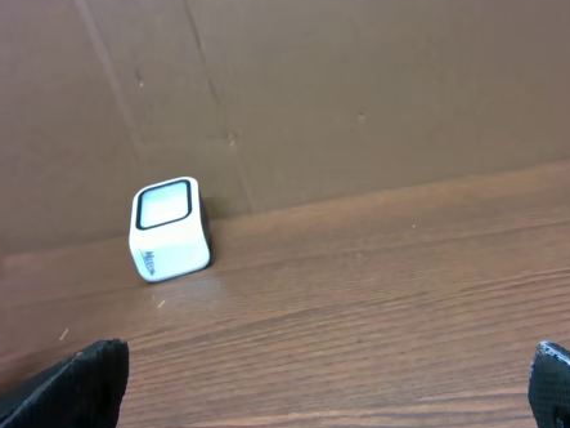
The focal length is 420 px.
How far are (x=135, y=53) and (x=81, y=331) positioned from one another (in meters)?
0.371

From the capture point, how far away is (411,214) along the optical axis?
0.540 meters

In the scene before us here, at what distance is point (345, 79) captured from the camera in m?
0.573

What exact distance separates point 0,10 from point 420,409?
70.3 centimetres

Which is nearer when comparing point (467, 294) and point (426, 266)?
point (467, 294)

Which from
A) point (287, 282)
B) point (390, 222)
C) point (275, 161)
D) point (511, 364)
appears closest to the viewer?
point (511, 364)

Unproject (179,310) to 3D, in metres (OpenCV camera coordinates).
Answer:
(-0.116, 0.106, 0.477)

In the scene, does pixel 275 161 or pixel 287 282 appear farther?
pixel 275 161

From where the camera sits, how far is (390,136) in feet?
1.962

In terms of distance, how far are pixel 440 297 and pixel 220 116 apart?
1.323ft

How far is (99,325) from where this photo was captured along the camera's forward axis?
489 millimetres

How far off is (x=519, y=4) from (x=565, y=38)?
79mm

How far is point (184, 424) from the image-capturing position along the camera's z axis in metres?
0.331

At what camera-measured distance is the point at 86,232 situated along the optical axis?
2.427 feet

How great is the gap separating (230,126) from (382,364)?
417 millimetres

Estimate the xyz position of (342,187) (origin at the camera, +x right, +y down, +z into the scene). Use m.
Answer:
(0.091, -0.041, 0.643)

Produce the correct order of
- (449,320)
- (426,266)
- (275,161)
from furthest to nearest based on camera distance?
1. (275,161)
2. (426,266)
3. (449,320)

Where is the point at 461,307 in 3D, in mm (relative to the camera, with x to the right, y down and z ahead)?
(159, 84, 363)

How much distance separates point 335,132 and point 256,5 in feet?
0.648

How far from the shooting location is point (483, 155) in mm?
592

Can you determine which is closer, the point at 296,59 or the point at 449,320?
the point at 449,320

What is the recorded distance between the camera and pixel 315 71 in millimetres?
574

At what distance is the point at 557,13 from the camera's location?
1.642 ft
